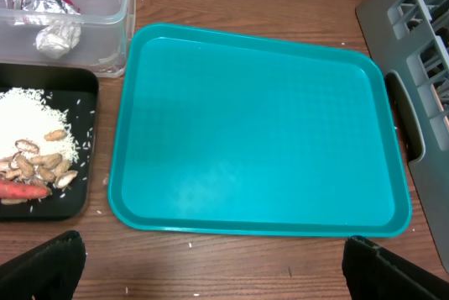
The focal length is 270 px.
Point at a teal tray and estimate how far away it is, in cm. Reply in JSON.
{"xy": [258, 154], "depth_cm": 38.3}
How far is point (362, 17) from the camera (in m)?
0.505
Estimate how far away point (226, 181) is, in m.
0.361
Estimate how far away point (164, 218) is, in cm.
33.2
